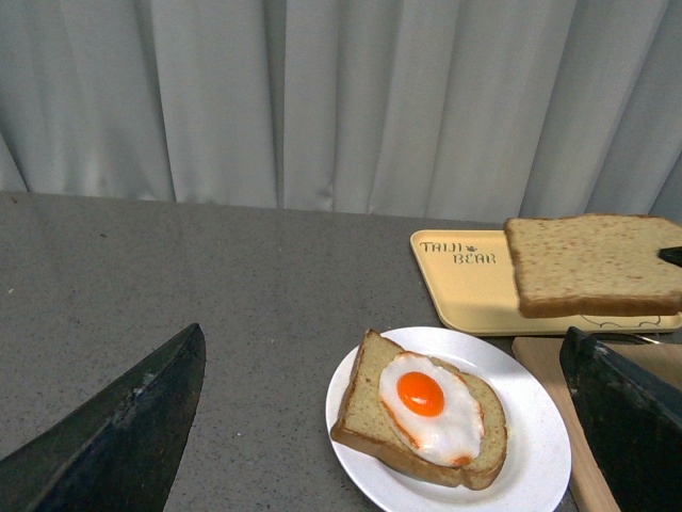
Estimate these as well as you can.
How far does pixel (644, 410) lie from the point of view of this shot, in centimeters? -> About 7.4 cm from the camera.
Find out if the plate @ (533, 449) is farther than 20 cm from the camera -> Yes
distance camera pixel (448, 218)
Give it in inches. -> 28.9 in.
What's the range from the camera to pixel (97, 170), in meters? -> The camera is 0.705 m from pixel (97, 170).
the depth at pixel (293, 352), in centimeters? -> It's roughly 45.1 cm from the lens.
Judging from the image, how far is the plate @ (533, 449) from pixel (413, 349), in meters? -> Around 0.136 m.
